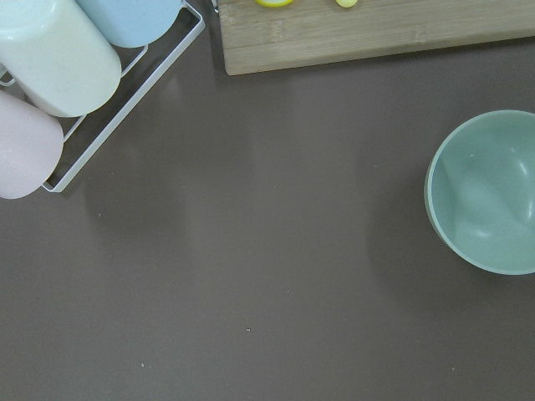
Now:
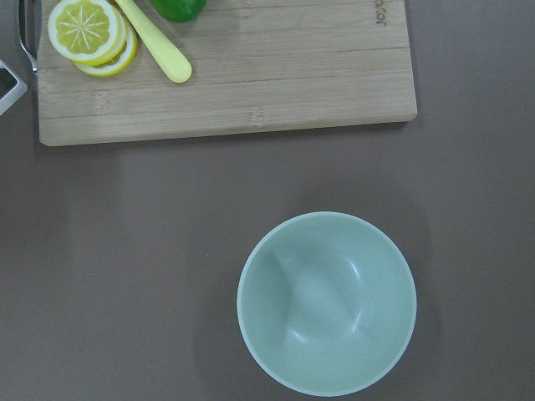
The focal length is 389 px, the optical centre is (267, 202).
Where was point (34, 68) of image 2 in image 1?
[215, 5]
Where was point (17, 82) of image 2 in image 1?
[200, 19]
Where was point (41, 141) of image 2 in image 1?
[226, 70]
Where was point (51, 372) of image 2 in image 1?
[245, 272]
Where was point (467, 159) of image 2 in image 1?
out of view
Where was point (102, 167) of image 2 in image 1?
[276, 92]
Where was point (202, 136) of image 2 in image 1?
[366, 58]
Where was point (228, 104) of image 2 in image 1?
[392, 24]
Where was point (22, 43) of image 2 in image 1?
out of view
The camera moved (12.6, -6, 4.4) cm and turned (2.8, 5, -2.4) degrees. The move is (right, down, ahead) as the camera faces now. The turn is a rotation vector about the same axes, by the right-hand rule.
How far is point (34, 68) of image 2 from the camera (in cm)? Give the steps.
In image 1: (215, 5)
Lens distortion: small
Without the rotation = (215, 5) rotated by (-2.8, -5, 2.4) degrees = (189, 23)
Shift in x = 189 - 34 = 155 px
Pixels from centre = 189 - 267 = -78 px
Depth = (focal length × move right - pixels from centre × move ahead) / shift = (389 × 12.6 - (-78) × 4.4) / 155 = (4901.4 - (-343.2)) / 155 = 5244.6 / 155 = 33.8 cm
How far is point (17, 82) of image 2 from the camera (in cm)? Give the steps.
In image 1: (200, 19)
Lens distortion: small
Without the rotation = (200, 19) rotated by (-2.8, -5, 2.4) degrees = (174, 35)
Shift in x = 174 - 17 = 157 px
Pixels from centre = 174 - 267 = -93 px
Depth = (focal length × move right - pixels from centre × move ahead) / shift = (389 × 12.6 - (-93) × 4.4) / 157 = (4901.4 - (-409.2)) / 157 = 5310.6 / 157 = 33.8 cm
